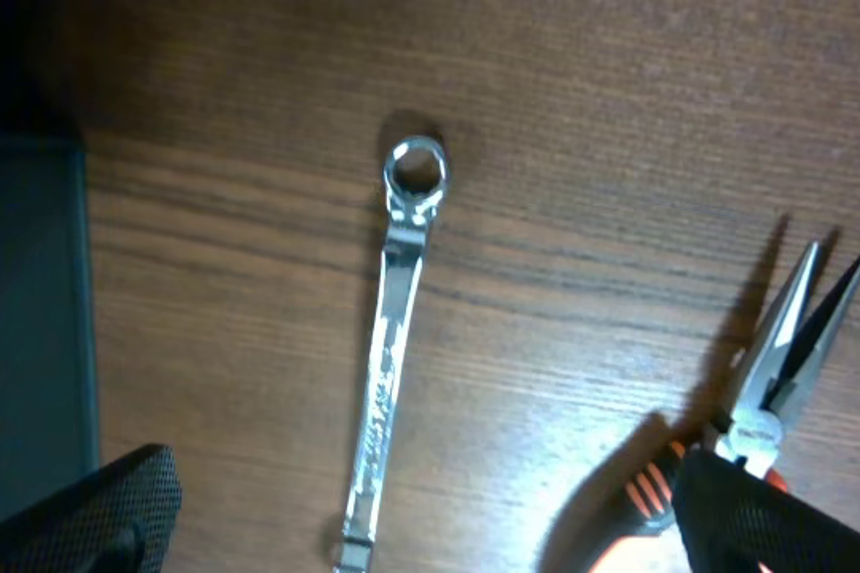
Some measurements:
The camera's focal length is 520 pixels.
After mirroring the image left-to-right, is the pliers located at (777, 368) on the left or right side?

left

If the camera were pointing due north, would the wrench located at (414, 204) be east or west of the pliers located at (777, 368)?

west

